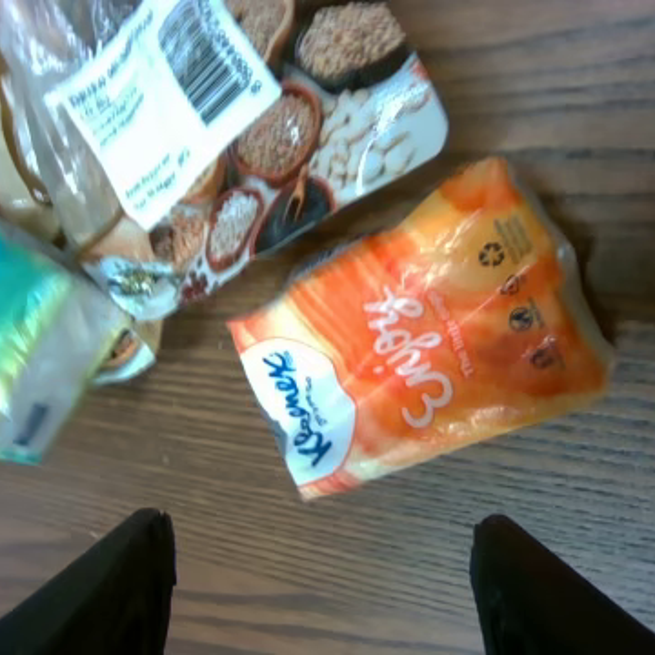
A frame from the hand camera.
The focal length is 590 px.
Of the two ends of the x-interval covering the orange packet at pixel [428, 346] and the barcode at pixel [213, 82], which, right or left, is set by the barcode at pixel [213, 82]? left
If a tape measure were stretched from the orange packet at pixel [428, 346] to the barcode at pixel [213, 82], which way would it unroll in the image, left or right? left
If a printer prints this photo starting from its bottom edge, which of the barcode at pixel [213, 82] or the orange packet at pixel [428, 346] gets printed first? the orange packet
